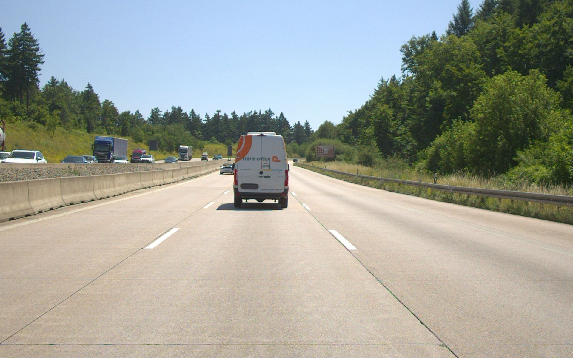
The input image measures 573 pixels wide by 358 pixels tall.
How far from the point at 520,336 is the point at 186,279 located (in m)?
5.60

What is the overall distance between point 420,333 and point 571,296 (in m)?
3.61

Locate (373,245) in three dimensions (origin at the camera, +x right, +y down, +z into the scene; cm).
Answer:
(170, 135, 1964)

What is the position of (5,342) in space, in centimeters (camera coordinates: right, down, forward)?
(-237, 142, 871)

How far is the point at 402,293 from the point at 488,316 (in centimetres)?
201

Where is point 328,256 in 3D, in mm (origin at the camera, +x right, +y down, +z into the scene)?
(738, 1358, 17176)

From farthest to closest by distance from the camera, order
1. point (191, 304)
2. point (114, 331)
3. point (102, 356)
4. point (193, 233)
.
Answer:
point (193, 233) > point (191, 304) > point (114, 331) > point (102, 356)

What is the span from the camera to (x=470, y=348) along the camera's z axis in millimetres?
8668

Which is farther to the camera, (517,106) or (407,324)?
(517,106)

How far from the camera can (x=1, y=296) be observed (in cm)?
1179

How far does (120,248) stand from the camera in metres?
18.4

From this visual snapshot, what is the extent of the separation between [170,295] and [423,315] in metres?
3.06

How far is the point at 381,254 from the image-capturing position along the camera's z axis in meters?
17.8

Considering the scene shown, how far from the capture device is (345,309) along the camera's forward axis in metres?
10.7

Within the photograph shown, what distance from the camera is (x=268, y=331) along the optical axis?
9461mm

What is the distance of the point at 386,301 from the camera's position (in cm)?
1141

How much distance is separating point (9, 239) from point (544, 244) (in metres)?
10.6

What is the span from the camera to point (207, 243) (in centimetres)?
1969

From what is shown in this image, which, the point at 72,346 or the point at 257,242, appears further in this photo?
the point at 257,242

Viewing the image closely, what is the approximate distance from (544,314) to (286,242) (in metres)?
9.67

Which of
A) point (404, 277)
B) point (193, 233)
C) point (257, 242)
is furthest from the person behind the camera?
point (193, 233)

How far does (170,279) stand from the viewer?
1361 centimetres
